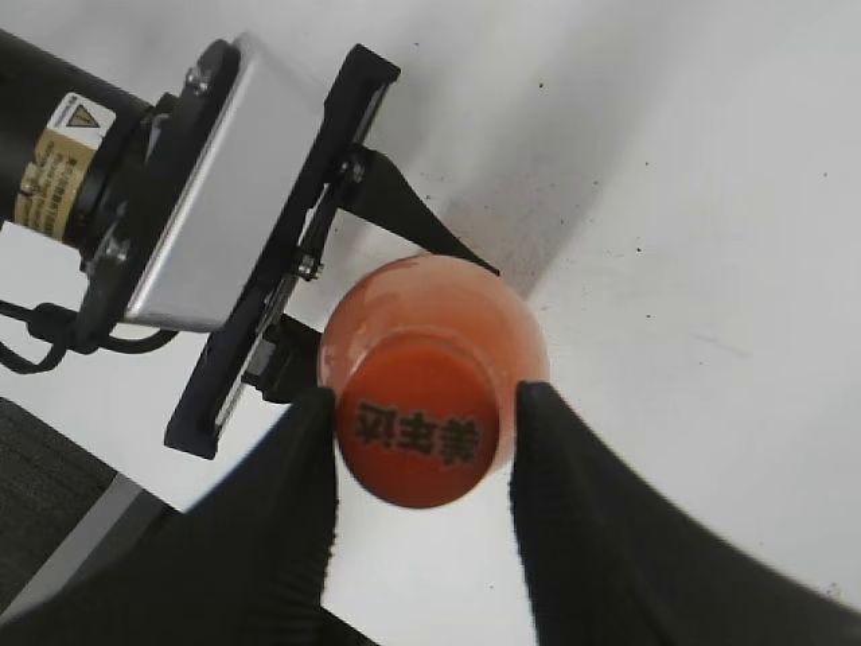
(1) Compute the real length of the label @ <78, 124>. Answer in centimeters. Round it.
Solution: 4 centimeters
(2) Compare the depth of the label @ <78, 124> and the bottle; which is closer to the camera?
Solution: the bottle
